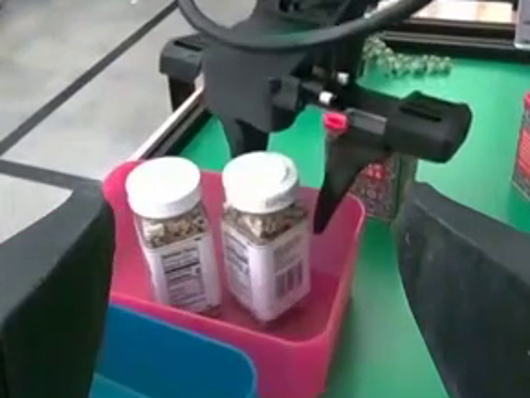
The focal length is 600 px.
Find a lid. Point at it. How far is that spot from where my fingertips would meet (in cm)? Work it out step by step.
Where the fingertips would meet: pixel (252, 215), depth: about 11.0 cm
Lid: pixel (165, 178), depth: about 37.9 cm
Ahead = object depth - fingertip depth = 37.9 - 11.0 = 26.9 cm
Right of the fingertips: about -3.0 cm
Down from the fingertips: about 2.4 cm
Straight-line distance = sqrt(ahead^2 + right^2 + down^2) = sqrt(26.9^2 + (-3.0)^2 + 2.4^2) = 27.2 cm
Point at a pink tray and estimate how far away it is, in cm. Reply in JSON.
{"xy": [288, 351], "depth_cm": 30.9}
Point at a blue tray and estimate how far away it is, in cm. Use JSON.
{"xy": [175, 389], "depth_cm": 34.9}
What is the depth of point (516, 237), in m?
0.08
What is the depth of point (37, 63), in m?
3.05
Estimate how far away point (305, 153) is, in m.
0.57
